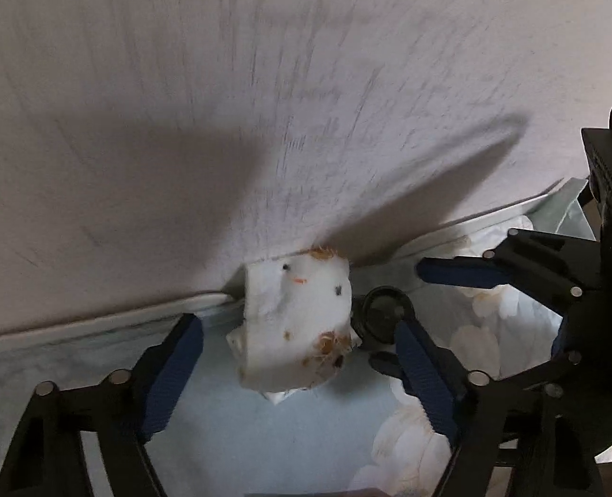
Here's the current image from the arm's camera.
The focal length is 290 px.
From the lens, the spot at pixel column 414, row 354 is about 9.7cm away.
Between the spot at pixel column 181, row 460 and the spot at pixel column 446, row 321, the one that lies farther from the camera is the spot at pixel column 446, row 321.
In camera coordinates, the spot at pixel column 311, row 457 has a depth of 16.2cm.
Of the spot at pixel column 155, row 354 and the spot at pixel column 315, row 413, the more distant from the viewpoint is the spot at pixel column 315, row 413.
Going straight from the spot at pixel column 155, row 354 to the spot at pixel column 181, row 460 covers 12.2cm.
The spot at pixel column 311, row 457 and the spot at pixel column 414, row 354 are 12.7cm apart.
